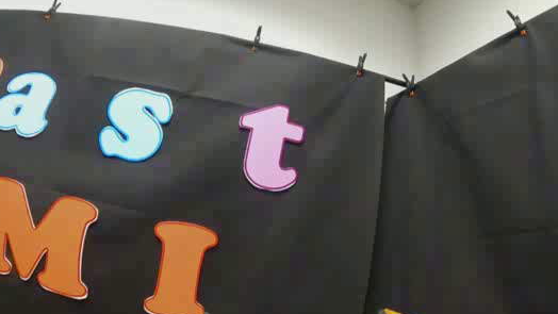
Query: What is the distance between the camera and the spot at x=344, y=300?
Result: 31.0 in
Query: Need depth of the spot at x=529, y=170 from the camera.
Result: 21.0 in
Query: farther from camera: the spot at x=262, y=2 than the spot at x=153, y=175? Reply YES or NO.
Result: YES
Query: Estimate, in the real 3D scene, the distance from the spot at x=344, y=300 to the spot at x=28, y=282.
Result: 33.4 in
Query: distance camera the spot at x=295, y=296
Result: 31.4 in
Query: I'd like the distance from the camera to the spot at x=28, y=282.
Result: 27.6 in
Query: Length of the straight line joining the spot at x=295, y=296 and the spot at x=262, y=2?
Result: 82.1 in
Query: Estimate the camera's range to the spot at x=66, y=222.
Result: 30.6 in
